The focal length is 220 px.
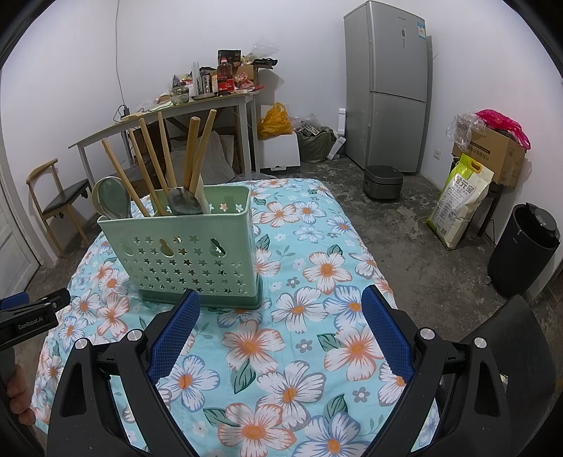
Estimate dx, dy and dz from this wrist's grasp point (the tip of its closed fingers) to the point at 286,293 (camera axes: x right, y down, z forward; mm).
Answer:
(9, 44, 150)

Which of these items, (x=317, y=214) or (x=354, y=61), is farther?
(x=354, y=61)

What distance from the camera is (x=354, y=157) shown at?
1.989 metres

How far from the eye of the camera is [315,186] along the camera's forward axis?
504 mm

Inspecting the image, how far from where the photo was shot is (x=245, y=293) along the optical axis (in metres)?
0.255

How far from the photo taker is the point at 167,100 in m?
1.427

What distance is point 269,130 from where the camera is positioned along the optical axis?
1.734 meters

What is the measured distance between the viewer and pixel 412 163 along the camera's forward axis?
1747 millimetres

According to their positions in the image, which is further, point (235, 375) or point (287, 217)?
point (287, 217)

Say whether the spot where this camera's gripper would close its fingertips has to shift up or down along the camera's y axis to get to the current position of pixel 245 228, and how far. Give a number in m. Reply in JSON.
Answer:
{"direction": "up", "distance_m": 0.040}

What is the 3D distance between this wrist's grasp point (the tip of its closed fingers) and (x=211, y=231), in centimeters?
9.8

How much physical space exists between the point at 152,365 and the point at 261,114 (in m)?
2.286

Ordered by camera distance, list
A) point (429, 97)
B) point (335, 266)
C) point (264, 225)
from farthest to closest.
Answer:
point (429, 97), point (264, 225), point (335, 266)

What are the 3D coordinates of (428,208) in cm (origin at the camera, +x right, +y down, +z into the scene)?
(112.8, -18.4, 134.9)

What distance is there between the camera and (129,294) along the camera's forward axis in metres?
0.268

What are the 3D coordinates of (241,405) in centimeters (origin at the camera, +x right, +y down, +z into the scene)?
(-3.8, 17.4, 16.5)

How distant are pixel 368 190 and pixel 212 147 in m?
1.180

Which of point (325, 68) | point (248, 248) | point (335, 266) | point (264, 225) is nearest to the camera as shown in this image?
point (248, 248)

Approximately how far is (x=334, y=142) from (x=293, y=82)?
30.02 inches

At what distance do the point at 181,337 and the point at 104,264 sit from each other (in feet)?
1.182

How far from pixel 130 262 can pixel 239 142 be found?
1.544m

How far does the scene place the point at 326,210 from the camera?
0.420 metres

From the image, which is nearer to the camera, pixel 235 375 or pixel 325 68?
pixel 235 375

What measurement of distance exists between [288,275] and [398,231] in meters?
1.109

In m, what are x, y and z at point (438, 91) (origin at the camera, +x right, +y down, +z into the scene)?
(1.445, -1.271, 1.231)

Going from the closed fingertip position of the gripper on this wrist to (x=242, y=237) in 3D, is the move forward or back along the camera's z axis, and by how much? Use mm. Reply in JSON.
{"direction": "forward", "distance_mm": 70}

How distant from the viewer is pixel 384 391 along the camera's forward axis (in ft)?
0.530
